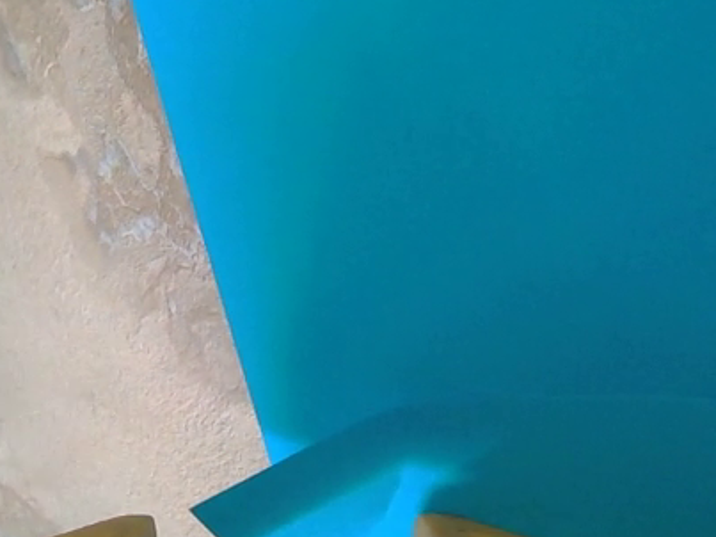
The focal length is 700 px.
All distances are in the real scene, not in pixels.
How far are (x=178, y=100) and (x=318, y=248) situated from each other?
2.8 cm

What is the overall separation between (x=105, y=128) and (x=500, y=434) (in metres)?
0.072

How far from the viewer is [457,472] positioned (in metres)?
0.081

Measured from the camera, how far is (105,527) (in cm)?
8.2

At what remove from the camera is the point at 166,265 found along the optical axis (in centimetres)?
10.7

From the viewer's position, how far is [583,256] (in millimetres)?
66

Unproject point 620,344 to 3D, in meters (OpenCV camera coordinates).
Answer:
(0.024, 0.007, 0.067)

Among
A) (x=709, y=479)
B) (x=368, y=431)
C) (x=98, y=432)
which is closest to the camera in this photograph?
(x=709, y=479)

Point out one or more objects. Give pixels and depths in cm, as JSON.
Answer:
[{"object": "blue paper", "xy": [334, 491], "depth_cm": 8.6}]

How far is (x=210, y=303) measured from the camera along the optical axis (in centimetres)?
10.4

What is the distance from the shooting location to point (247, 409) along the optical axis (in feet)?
0.353

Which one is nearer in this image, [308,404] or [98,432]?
[308,404]

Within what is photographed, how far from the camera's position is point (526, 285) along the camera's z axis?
0.071 metres

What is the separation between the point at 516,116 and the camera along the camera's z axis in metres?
0.066

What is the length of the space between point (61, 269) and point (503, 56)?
0.317 ft

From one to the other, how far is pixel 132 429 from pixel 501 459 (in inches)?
3.30

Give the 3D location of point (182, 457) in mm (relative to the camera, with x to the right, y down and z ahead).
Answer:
(-33, 35, 126)

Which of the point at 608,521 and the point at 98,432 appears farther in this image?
the point at 98,432
